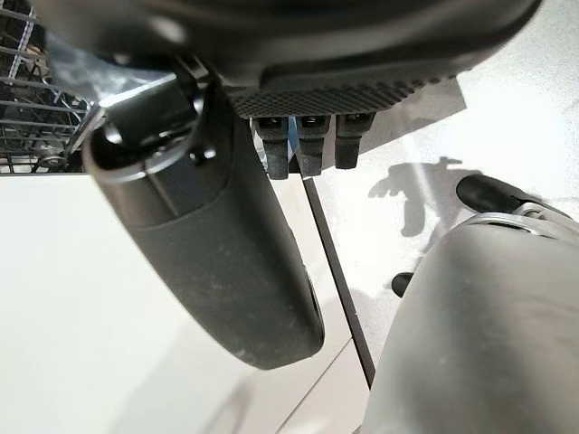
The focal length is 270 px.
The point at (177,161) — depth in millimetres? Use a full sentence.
The distance between the camera and the point at (177,161) comes out to 49 mm.
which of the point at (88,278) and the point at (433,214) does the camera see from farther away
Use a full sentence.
From the camera's viewpoint, the farther of the point at (88,278) and the point at (433,214) is the point at (433,214).
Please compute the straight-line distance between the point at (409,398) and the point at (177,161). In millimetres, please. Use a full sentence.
The distance from the point at (409,398) to the point at (177,161) is 134 mm.
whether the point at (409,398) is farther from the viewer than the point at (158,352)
nope
